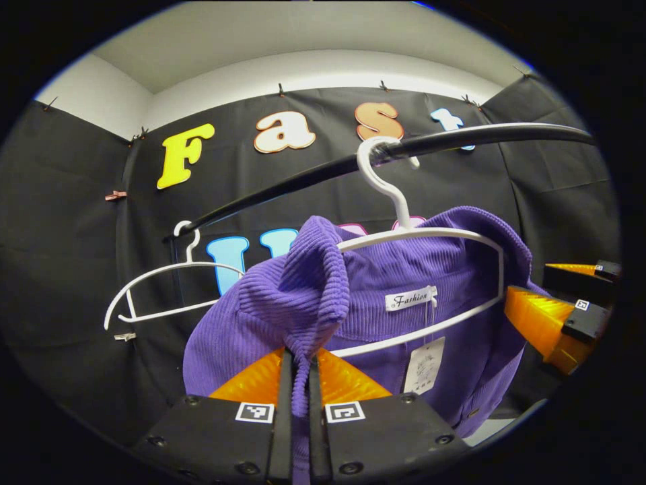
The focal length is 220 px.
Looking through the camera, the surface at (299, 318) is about 11.7 cm away.
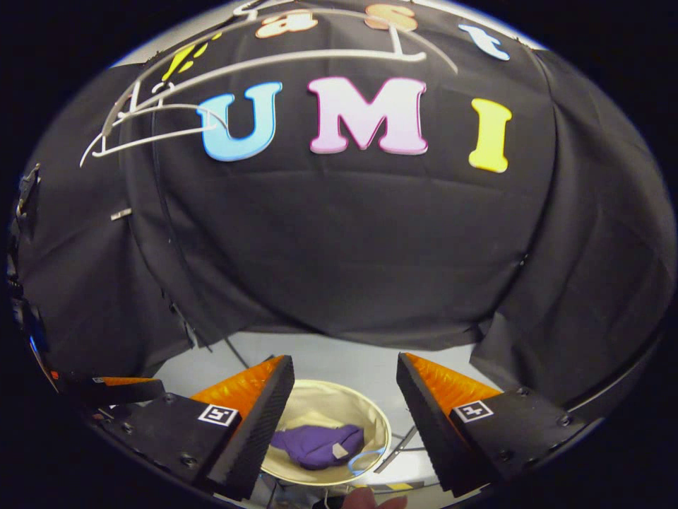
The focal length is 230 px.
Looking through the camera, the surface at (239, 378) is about 10.4 cm away.
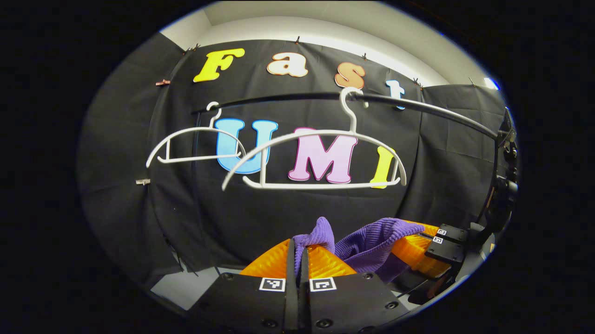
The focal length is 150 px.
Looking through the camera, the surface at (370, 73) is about 69.9 cm away.
